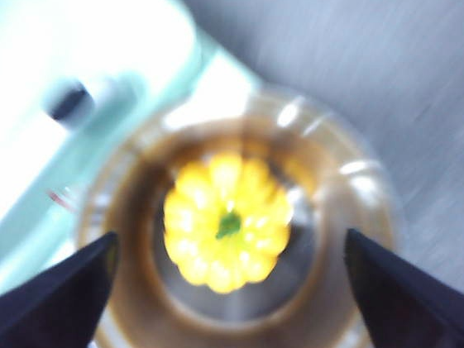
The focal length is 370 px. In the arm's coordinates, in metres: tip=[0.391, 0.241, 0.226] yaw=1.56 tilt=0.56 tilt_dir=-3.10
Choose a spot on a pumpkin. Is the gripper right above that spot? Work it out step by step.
Pumpkin: at (226, 230)
Where the gripper would land: (236, 235)
Offset right in the image ~ -0.006 m
Offset up in the image ~ 0.003 m
Image right, in the arm's axes = (cos(yaw), sin(yaw)) = (cos(1.56), sin(1.56)) = (0.011, 1.000)
Image up, in the arm's axes = (-sin(yaw), cos(yaw)) = (-1.000, 0.011)
Move = offset right * image right + offset up * image up = -0.006 * (0.011, 1.000) + 0.003 * (-1.000, 0.011) = (-0.003, -0.006) m
Target = tip + move = (0.391, 0.241) + (-0.003, -0.006) = (0.388, 0.235) m
Length of the move = sqrt((-0.003)**2 + (-0.006)**2) = 0.007 m
Lined up (within 0.02 m)? 0.007 < 0.02, so yes
